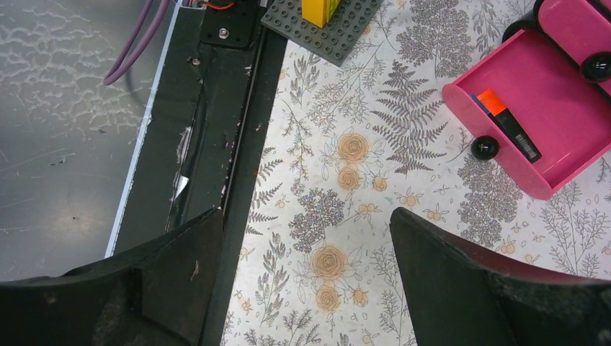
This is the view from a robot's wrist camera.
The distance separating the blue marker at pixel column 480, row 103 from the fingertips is 33 centimetres.
